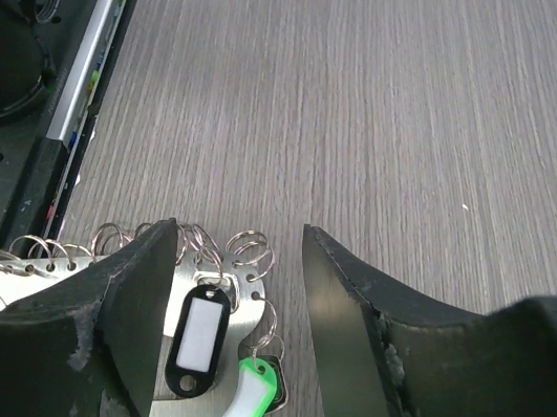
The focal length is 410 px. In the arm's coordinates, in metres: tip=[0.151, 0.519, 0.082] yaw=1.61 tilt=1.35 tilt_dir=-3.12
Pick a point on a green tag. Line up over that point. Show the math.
Green tag: pixel (256, 390)
Where the gripper would land: (230, 274)
Gap right in the image ≈ 0.012 m
Gap up in the image ≈ -0.051 m
Image right, in the arm's axes = (cos(yaw), sin(yaw)) = (cos(1.61), sin(1.61)) = (-0.039, 0.999)
Image up, in the arm's axes = (-sin(yaw), cos(yaw)) = (-0.999, -0.039)
Move = gap right * image right + gap up * image up = 0.012 * (-0.039, 0.999) + (-0.051) * (-0.999, -0.039) = (0.050, 0.014) m
New position = tip + move = (0.151, 0.519) + (0.050, 0.014) = (0.201, 0.533) m
Distance to move = sqrt(0.050^2 + 0.014^2) = 0.052 m
Lined up before the move (within 0.02 m)? 0.052 >= 0.02, so no
